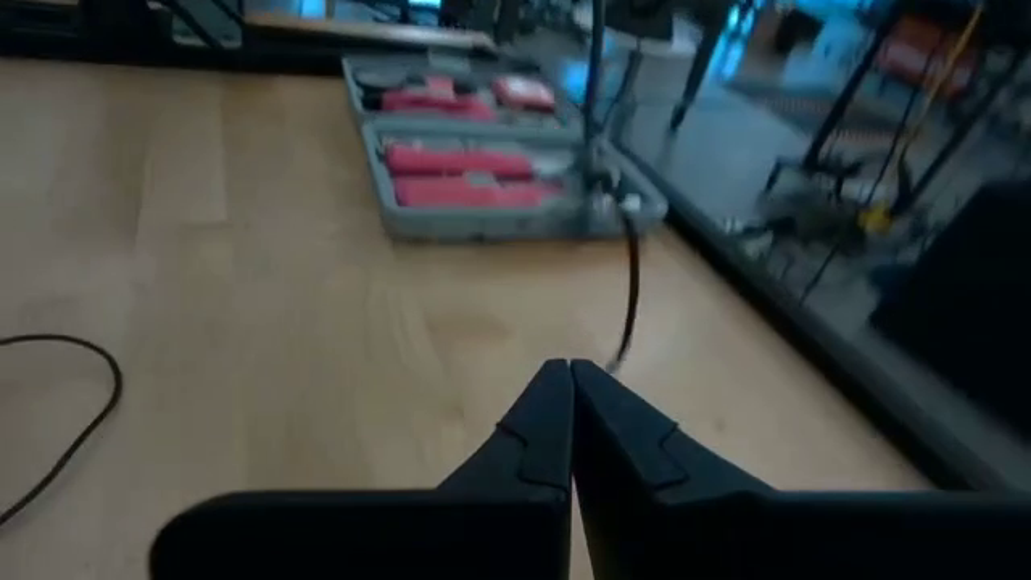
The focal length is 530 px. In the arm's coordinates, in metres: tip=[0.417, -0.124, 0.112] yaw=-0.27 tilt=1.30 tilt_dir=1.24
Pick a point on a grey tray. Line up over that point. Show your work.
Grey tray: pixel (527, 126)
Where the gripper would land: below the picture
Gap right in the picture ≈ 0.009 m
Gap up in the picture ≈ 0.358 m
Picture right, in the arm's axes = (cos(yaw), sin(yaw)) = (cos(-0.27), sin(-0.27)) = (0.964, -0.267)
Picture up, in the arm's axes = (-sin(yaw), cos(yaw)) = (0.267, 0.964)
Move = gap right * picture right + gap up * picture up = 0.009 * (0.964, -0.267) + 0.358 * (0.267, 0.964) = (0.104, 0.343) m
Target = tip + move = (0.417, -0.124) + (0.104, 0.343) = (0.521, 0.219) m
Distance to move = sqrt(0.104^2 + 0.343^2) = 0.358 m
Lined up already (within 0.02 m)? 0.358 >= 0.02, so no
